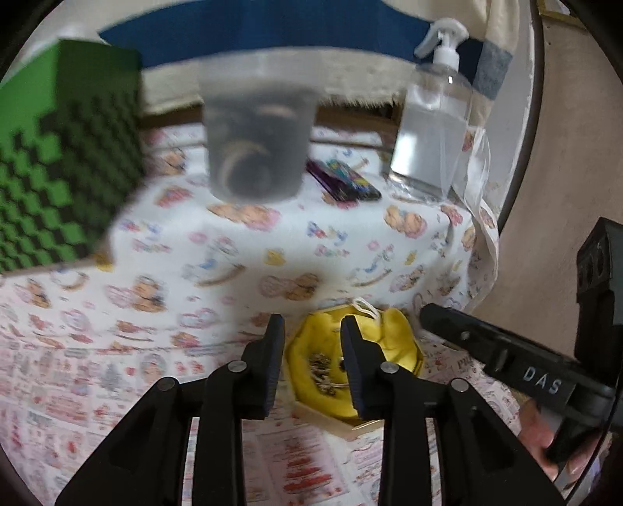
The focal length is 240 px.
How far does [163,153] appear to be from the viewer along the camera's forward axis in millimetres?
189

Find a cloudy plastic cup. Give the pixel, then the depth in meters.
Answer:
(255, 143), 0.138 meters

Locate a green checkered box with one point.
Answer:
(58, 155)

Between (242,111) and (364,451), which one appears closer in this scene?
(242,111)

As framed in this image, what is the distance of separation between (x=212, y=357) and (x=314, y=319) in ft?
0.358

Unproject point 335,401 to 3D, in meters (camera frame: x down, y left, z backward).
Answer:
(0.109, -0.020, -0.159)

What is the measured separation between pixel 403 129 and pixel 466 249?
6.32 inches

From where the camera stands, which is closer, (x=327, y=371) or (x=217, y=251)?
(x=217, y=251)

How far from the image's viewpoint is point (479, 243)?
249mm

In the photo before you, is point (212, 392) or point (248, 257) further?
point (248, 257)

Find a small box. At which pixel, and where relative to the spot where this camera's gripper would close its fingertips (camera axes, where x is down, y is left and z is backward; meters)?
(333, 422), offset (0.085, -0.017, -0.015)

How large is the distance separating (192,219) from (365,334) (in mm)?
185

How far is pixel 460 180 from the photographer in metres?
0.221

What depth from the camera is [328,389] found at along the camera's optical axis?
17.8 centimetres

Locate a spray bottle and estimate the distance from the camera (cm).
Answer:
(432, 120), 18.8 cm

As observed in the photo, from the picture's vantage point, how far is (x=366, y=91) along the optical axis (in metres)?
0.177

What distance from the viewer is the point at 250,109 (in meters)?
0.121

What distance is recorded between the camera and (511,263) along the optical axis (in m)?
0.228

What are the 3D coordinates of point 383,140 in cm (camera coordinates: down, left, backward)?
(-15.0, -9.2, -26.2)

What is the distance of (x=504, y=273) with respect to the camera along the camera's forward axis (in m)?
0.240

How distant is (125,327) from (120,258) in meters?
0.079

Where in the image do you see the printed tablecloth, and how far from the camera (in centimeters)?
(233,249), 15.9 centimeters

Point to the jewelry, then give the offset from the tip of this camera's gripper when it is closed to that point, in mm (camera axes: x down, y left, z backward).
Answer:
(325, 369), offset (64, -14, -69)
